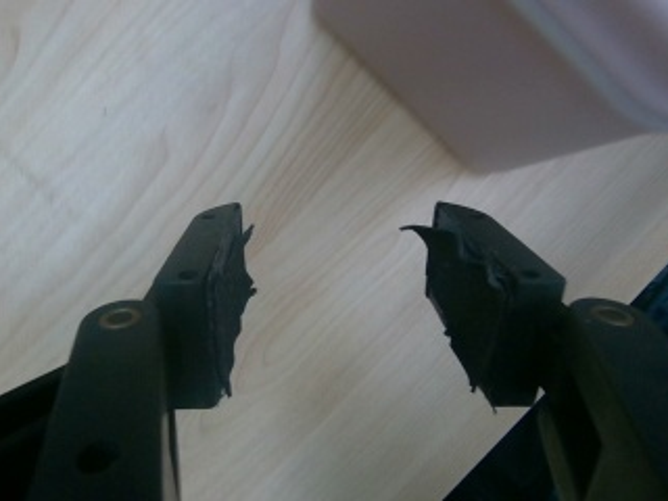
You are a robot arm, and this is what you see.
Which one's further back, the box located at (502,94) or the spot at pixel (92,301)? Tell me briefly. the spot at pixel (92,301)
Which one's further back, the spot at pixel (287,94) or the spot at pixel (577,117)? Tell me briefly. the spot at pixel (287,94)
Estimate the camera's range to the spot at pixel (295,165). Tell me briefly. Somewhere near 24.9 centimetres.
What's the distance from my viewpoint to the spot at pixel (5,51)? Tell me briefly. The depth is 23.4 centimetres.
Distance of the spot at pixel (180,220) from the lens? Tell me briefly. Depth: 24.4 centimetres.
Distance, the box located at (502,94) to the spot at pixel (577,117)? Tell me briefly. That's roughly 3.0 centimetres.
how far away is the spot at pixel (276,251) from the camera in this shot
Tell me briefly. Depth: 24.9 centimetres.
